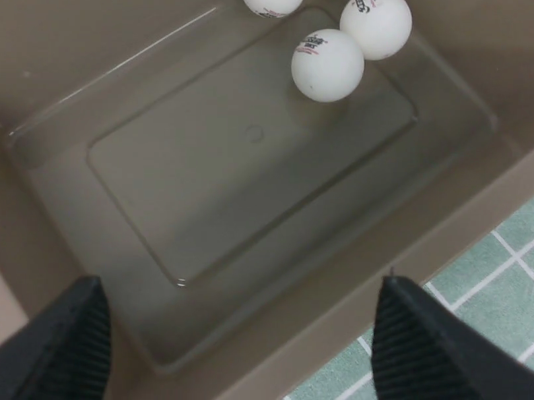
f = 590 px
Q: Is the white table tennis ball near [329, 64]'s width under 3.4 inches? (Y/N)
A: Y
